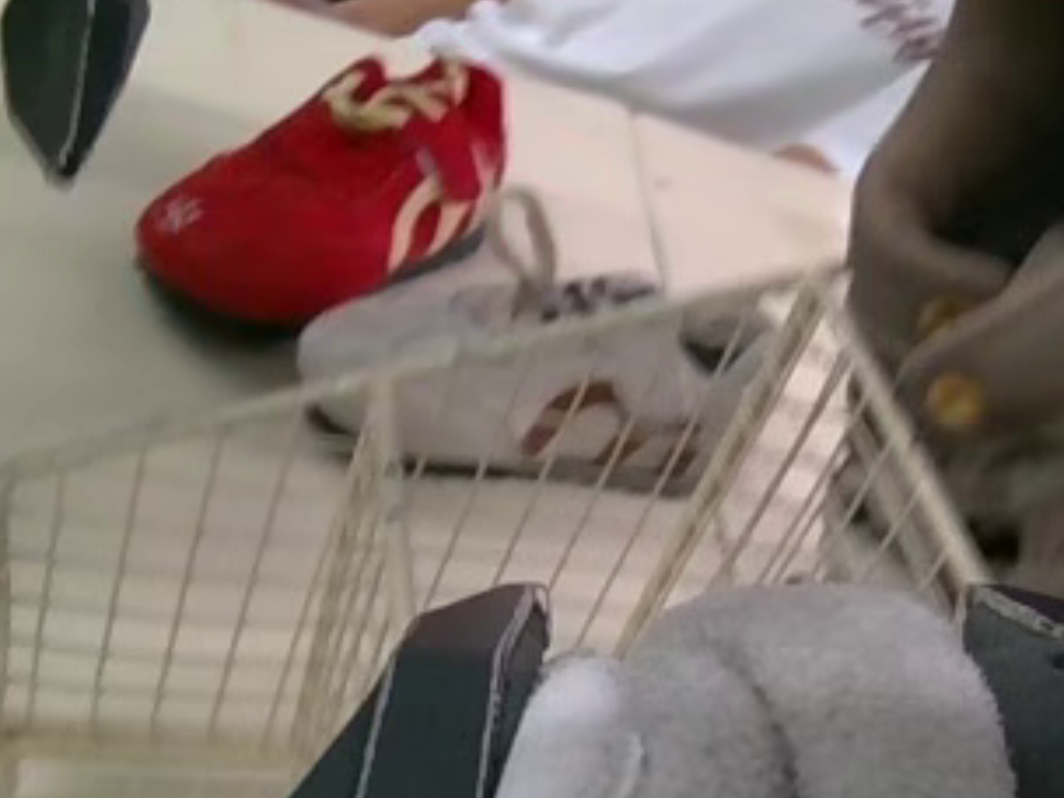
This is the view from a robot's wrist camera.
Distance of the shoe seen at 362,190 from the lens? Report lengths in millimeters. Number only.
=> 470
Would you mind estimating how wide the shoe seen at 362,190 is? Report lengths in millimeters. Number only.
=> 66
